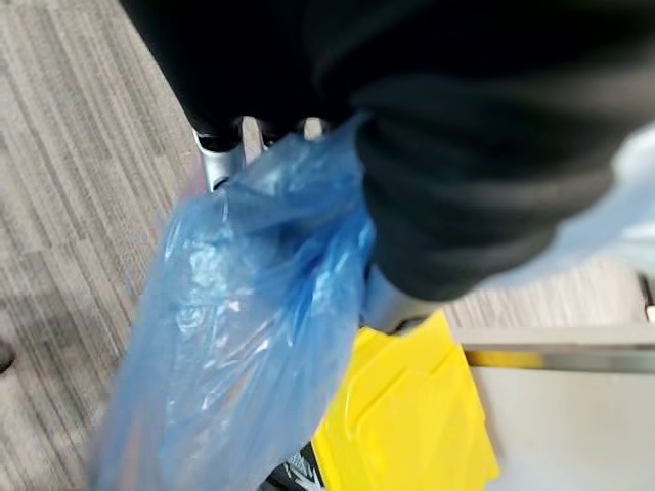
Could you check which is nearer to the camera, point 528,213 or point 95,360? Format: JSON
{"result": "point 528,213"}

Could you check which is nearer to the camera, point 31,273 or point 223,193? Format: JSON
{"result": "point 223,193"}

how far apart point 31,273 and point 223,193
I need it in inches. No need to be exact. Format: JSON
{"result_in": 25}

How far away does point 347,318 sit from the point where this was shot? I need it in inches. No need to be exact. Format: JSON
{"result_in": 4}

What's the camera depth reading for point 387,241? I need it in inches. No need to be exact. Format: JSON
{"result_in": 3}

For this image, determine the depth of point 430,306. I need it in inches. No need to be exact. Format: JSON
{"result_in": 4}

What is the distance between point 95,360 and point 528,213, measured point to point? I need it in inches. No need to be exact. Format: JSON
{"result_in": 28}

